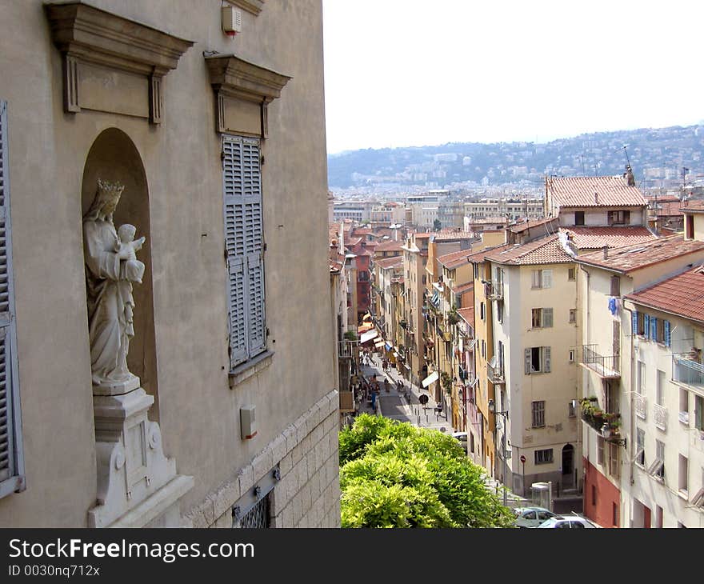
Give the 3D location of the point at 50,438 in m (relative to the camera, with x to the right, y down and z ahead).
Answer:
(-1.87, 0.90, 6.47)

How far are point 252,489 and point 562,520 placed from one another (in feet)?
86.7

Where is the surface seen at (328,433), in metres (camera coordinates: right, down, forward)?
(-0.30, 1.80, 13.34)

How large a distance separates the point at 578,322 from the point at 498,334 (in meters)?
4.34

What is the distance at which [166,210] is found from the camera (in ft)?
27.0

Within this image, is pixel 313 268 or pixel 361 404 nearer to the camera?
pixel 313 268

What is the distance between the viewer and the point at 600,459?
39719 mm

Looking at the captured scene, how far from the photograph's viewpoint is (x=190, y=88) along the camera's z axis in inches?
344

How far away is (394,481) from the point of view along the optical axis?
2458 centimetres

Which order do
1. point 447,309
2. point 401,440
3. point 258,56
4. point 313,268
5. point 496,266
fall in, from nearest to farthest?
point 258,56
point 313,268
point 401,440
point 496,266
point 447,309

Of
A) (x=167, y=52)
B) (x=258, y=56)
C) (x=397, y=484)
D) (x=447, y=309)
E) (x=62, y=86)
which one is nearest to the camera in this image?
(x=62, y=86)

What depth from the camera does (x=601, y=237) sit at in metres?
48.9

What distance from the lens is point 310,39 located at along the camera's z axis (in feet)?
41.2

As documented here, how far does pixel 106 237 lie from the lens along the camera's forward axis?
7.14 meters

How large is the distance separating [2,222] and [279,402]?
18.5 ft

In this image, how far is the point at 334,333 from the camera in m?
14.0

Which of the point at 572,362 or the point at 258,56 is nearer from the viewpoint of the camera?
the point at 258,56

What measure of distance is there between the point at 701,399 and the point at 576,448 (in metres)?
17.8

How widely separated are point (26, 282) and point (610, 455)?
34565 millimetres

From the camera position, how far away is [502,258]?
47.4m

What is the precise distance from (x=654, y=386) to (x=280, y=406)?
82.0 feet

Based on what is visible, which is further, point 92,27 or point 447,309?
point 447,309

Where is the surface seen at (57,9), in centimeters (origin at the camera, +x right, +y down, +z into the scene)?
(-180, -173, 639)
